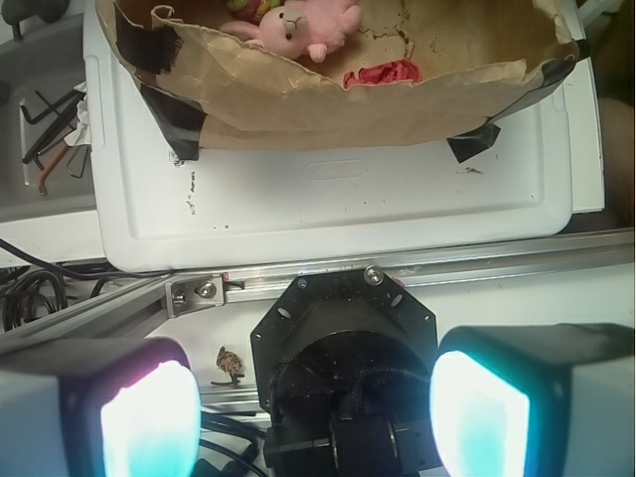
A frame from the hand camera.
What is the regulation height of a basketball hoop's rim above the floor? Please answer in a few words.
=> Ten feet, approximately 3.05 metres
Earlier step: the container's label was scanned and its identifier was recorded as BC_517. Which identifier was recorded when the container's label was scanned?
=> The recorded identifier was BC_517.
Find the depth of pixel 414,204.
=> 0.288 m
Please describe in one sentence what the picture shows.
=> The picture shows an open paper container holding a soft toy and other items on a plastic surface, with metal rails, cables and gripper fingers in the foreground.
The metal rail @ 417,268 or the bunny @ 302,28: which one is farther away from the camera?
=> The metal rail
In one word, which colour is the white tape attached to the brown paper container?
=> Black
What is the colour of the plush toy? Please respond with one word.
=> Pink
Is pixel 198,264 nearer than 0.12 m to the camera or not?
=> No
